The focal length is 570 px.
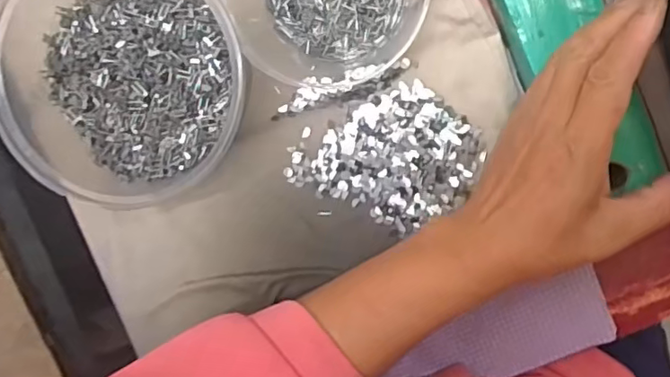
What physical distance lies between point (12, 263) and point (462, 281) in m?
0.287

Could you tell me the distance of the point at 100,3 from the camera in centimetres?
34.5

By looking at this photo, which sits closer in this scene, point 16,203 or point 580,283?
point 580,283

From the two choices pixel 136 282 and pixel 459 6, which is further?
pixel 136 282

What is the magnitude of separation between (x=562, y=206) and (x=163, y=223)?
263 millimetres

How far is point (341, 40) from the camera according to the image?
13.82 inches

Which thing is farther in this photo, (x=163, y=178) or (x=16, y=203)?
(x=16, y=203)

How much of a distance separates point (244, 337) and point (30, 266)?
0.181 metres

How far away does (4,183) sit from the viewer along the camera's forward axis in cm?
43.1

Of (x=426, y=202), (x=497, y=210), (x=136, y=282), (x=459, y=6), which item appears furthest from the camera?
(x=136, y=282)

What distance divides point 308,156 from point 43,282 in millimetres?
197

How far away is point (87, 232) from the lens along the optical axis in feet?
1.365

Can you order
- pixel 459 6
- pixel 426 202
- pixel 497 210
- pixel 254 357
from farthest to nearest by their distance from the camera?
pixel 426 202, pixel 459 6, pixel 254 357, pixel 497 210

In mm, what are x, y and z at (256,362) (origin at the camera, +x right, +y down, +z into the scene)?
(-37, 85, 301)

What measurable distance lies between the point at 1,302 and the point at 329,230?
203 millimetres

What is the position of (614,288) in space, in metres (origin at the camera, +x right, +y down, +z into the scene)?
(0.186, 0.066, 0.370)

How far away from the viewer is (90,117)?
1.148 feet

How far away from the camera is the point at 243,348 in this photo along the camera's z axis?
0.309m

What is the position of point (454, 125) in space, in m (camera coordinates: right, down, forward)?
(0.077, -0.041, 0.357)

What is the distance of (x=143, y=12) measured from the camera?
338mm

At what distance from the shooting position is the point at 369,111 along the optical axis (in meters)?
0.364

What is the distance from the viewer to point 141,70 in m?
0.336

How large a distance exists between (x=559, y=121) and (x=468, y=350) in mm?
190
